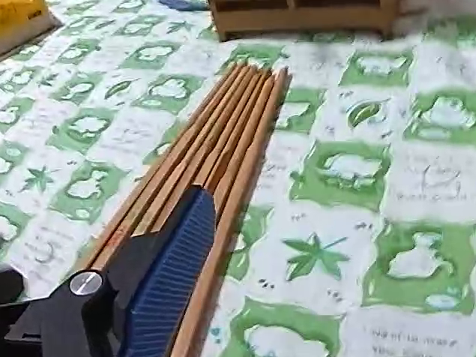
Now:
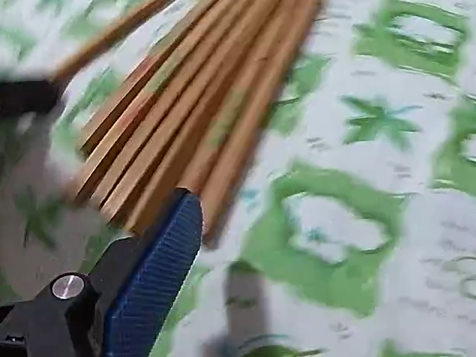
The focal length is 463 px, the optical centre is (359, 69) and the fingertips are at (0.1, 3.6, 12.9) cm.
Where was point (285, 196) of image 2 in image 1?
[243, 330]
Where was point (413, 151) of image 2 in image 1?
[344, 278]
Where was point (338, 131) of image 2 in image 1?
[281, 270]
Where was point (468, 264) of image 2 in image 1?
out of view
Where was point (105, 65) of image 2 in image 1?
[88, 235]
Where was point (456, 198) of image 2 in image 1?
[385, 311]
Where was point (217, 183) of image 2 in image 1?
[187, 324]
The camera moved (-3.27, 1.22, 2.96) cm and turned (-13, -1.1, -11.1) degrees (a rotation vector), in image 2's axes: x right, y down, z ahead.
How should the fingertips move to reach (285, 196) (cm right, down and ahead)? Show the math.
Match in image 1: (243, 330)
Lens distortion: too large to triangulate
Depth: about 14.3 cm
Right of the camera: about -2.4 cm
Down from the camera: about 4.1 cm
Offset = (right, down, depth) - fingertips = (-2.4, 4.1, 14.3) - (0.1, 3.6, 12.9) = (-2.5, 0.5, 1.4) cm
Is that point where the fingertips would close? maybe
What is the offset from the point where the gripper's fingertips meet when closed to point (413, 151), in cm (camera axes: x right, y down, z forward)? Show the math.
Match in image 1: (344, 278)
Lens distortion: large, but it has little effect on this depth
With the camera's turn undone = (344, 278) rotated by (13, 1.1, 11.1) degrees = (326, 157)
Parallax in x = 326 - 413 = -87 px
Pixels from centre = 326 - 359 = -33 px
Depth = (focal length * move right - pixels from centre * move ahead) / parallax = (463 * (-3.27) - (-33) * 2.96) / (-87) = (-1514.01 - (-97.68)) / (-87) = -1416.33 / (-87) = 16.3 cm
Right of the camera = (x - centre x) * depth / focal length = (413 - 359) * 16.3 / 463 = 1.9 cm
Down from the camera = (y - centre y) * depth / focal length = (151 - 69) * 16.3 / 463 = 2.9 cm
Offset = (right, down, depth) - fingertips = (1.9, 2.9, 16.3) - (0.1, 3.6, 12.9) = (1.8, -0.7, 3.4) cm
Is that point where the fingertips would close? no
